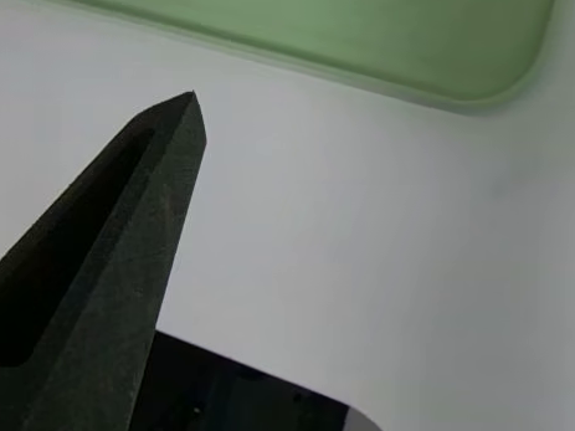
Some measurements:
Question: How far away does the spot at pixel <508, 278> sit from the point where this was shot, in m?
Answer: Looks like 0.340 m.

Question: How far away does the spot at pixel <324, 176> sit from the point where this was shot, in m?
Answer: Looks like 0.379 m.

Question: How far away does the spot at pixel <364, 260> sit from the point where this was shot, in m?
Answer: Looks like 0.370 m.

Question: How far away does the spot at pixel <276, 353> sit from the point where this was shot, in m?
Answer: Looks like 0.389 m.

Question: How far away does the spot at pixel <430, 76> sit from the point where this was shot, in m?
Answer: Looks like 0.354 m.

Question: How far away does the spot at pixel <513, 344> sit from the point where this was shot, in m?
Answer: Looks like 0.339 m.

